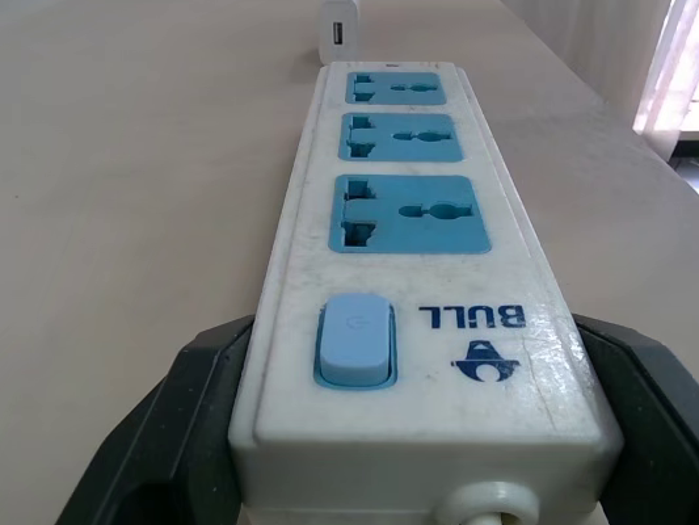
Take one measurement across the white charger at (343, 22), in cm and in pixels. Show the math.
Actual span ≈ 2.0 cm
Edge pixels: (320, 22), (358, 22)
Apparent span = 358 - 320 = 38 px
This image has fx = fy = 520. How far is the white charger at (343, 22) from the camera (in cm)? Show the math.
Distance = focal length × actual span / apparent span = 520 × 2.0 / 38 = 27.4 cm
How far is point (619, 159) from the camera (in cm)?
21.1
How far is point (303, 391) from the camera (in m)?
0.077
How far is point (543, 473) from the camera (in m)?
0.075
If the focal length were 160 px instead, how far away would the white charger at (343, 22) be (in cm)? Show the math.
Distance = focal length × actual span / apparent span = 160 × 2.0 / 38 = 8.4 cm
